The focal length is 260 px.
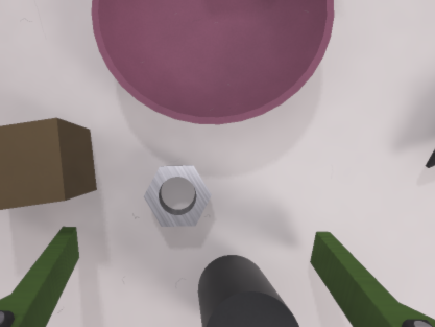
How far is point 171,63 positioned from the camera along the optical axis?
12.2cm

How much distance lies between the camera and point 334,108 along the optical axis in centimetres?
13.8

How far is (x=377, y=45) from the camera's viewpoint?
141 mm

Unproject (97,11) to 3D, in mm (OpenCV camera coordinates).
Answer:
(-51, -65, 99)

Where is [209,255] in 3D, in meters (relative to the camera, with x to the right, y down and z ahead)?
(-0.005, 0.043, 0.130)

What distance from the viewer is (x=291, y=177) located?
0.444 ft

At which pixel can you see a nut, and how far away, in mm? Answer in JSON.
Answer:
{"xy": [178, 214], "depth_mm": 116}

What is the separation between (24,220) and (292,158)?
0.440 feet

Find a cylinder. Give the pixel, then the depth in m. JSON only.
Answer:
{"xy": [248, 326], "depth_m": 0.097}

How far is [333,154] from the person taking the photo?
138 millimetres

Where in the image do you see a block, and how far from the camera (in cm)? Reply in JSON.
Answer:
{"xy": [14, 166], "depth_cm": 8.4}

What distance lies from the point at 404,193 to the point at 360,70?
0.062 meters

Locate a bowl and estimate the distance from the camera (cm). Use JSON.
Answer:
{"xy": [213, 9], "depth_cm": 12.5}

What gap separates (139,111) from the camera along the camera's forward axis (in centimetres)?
12.4

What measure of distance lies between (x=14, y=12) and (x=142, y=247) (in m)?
0.138

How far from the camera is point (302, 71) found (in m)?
0.112

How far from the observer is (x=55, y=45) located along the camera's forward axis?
4.63 inches
